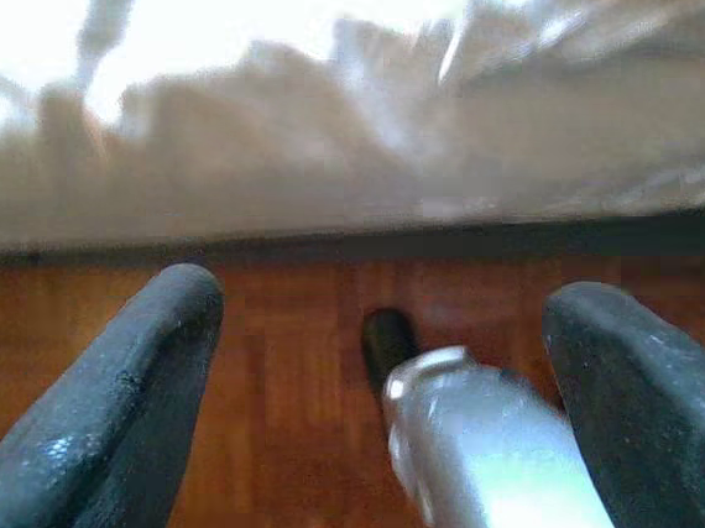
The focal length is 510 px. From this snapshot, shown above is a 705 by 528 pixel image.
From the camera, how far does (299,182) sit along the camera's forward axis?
24.7 cm

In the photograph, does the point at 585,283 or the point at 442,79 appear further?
the point at 442,79

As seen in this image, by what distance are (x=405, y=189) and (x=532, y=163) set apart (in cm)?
6.3

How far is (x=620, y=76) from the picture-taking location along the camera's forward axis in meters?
0.215

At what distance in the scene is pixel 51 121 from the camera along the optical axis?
22.9 cm

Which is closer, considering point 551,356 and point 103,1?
point 551,356

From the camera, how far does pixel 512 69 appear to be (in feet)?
0.704

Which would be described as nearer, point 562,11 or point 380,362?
point 562,11

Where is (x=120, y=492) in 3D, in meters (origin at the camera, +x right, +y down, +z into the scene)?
(-0.028, 0.028, 0.059)

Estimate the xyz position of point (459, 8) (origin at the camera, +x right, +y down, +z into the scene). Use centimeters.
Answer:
(4.5, -10.8, 21.0)

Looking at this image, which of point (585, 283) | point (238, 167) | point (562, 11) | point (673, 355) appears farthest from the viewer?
point (238, 167)

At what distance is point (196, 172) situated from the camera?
0.783ft

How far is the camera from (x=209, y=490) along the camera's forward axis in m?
0.684

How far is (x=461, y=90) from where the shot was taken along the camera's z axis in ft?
0.725

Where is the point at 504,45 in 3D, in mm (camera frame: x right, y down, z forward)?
(63, -92, 210)

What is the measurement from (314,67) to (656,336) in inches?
7.37

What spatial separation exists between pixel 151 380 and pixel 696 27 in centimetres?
24.1

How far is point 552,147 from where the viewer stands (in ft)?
0.780

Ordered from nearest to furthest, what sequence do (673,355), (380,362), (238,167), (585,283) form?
(673,355) → (585,283) → (238,167) → (380,362)

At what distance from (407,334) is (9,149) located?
19.46 inches

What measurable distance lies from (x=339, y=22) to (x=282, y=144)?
0.059 metres

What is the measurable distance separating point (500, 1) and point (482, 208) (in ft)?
0.320

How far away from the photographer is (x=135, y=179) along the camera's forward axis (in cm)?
23.9
